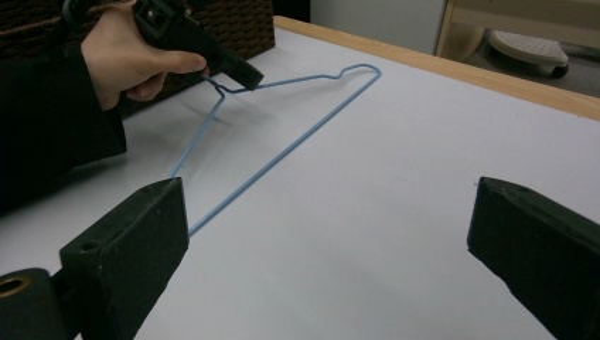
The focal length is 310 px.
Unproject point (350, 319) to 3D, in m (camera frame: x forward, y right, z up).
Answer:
(0.199, 0.033, -0.097)

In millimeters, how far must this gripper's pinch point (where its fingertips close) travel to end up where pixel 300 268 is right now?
134

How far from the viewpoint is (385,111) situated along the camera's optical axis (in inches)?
14.44

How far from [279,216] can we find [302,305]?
0.079 meters

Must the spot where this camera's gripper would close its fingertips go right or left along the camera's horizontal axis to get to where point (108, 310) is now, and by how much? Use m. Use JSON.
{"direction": "left", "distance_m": 0.046}

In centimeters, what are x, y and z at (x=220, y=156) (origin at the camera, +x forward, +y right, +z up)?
(32.7, -8.4, 1.4)

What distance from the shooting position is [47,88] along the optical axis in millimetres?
251

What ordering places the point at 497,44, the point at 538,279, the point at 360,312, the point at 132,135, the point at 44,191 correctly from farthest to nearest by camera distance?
the point at 497,44
the point at 132,135
the point at 44,191
the point at 360,312
the point at 538,279

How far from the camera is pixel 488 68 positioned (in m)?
1.614

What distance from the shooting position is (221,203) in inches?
10.97

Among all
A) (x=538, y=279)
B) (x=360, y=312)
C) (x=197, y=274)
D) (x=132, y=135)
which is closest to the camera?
(x=538, y=279)

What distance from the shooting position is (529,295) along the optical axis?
7.5 cm

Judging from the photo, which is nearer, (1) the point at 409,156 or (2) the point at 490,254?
(2) the point at 490,254

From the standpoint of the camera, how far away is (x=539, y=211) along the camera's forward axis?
72 millimetres

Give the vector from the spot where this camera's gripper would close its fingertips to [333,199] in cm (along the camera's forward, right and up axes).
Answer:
(16.1, 2.1, -2.0)

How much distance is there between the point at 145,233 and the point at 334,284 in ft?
0.563

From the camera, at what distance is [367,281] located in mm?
217

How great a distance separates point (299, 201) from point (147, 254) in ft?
0.675

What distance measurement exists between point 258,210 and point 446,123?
0.228m

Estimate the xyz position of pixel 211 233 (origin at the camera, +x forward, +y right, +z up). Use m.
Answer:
(0.256, -0.073, -0.053)

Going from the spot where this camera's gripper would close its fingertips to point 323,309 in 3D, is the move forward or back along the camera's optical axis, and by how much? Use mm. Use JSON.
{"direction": "forward", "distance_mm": 93}

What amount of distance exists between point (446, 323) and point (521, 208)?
15.2cm

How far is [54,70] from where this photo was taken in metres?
0.251

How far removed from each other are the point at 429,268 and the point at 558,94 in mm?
350

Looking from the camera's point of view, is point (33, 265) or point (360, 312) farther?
point (33, 265)

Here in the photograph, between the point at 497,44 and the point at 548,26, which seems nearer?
the point at 548,26

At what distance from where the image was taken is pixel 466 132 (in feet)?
1.075
